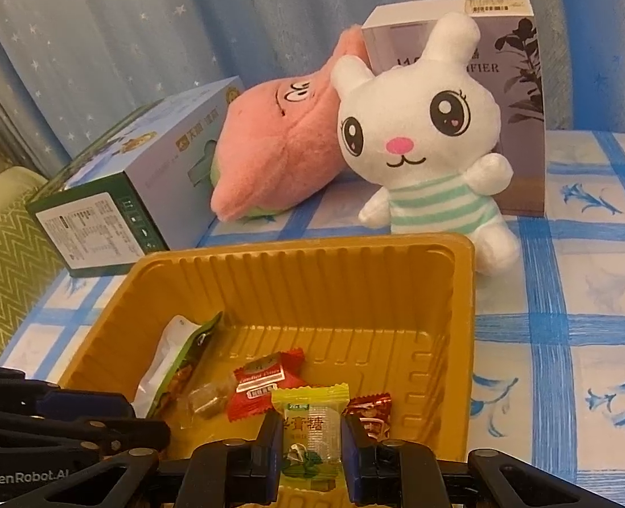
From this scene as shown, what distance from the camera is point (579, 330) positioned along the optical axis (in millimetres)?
245

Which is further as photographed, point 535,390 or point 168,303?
point 168,303

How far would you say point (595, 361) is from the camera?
0.736ft

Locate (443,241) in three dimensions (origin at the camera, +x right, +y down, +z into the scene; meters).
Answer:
(0.081, -0.009, 0.255)

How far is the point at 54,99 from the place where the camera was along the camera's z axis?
3.287 feet

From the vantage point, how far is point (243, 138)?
40.5 cm

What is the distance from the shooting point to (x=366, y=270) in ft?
0.92

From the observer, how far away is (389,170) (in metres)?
0.29

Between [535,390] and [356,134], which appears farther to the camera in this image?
[356,134]

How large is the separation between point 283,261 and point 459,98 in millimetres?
163

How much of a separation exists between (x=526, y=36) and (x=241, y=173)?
266 millimetres

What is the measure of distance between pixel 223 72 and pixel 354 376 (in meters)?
0.61

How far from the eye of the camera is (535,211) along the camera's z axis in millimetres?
342

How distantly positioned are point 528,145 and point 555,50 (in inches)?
8.72

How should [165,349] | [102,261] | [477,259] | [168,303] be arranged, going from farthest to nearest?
[102,261]
[168,303]
[165,349]
[477,259]

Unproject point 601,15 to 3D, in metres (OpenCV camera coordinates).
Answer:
(0.340, -0.305, 0.365)

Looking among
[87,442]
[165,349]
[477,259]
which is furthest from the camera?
[165,349]

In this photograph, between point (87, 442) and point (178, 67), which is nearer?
point (87, 442)

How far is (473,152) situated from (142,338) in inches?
11.22

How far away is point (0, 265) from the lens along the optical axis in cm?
94.2

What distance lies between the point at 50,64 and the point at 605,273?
1252 millimetres

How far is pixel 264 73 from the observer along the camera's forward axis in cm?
67.6

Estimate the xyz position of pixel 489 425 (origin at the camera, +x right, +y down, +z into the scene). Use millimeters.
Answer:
(105, 97, 220)
